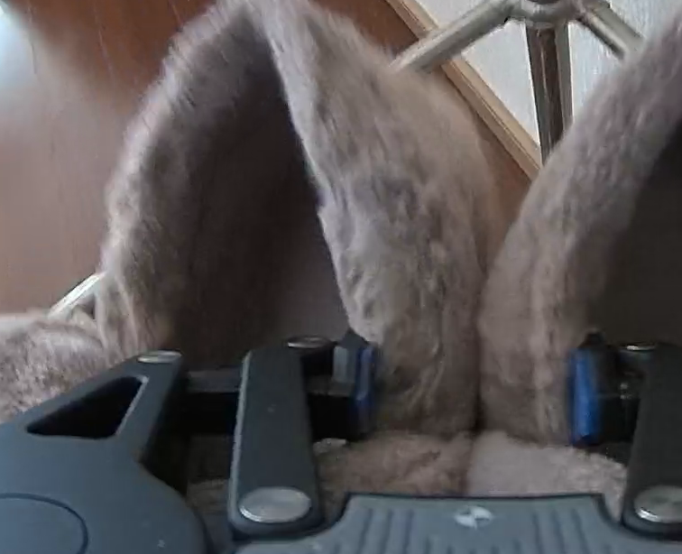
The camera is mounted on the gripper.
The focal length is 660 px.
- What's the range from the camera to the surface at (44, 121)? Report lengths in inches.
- 46.2 in.
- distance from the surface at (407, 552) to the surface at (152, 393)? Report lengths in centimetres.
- 4.3 cm.
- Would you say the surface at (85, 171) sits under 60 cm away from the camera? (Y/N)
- N.
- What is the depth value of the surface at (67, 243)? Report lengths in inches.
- 41.4 in.
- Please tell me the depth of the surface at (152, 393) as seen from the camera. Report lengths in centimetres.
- 8.8 cm.
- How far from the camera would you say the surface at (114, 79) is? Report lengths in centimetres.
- 114.4 cm.
